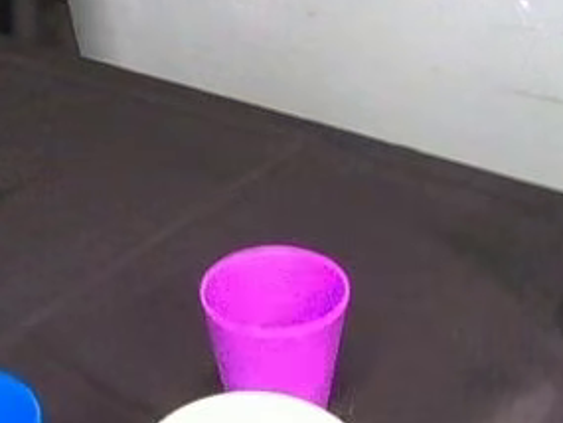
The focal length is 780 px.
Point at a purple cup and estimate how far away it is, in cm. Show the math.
Location: (273, 299)
Edge pixels: (204, 308), (341, 332)
Span in pixels = √((341 − 204)² + (332 − 308)²) = 139 px
Actual span ≈ 6.2 cm
Depth = focal length × actual span ÷ span in pixels = 780 × 6.2 ÷ 139 = 34.8 cm
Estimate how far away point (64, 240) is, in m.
0.534
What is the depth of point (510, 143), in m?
0.833
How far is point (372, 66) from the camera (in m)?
0.909
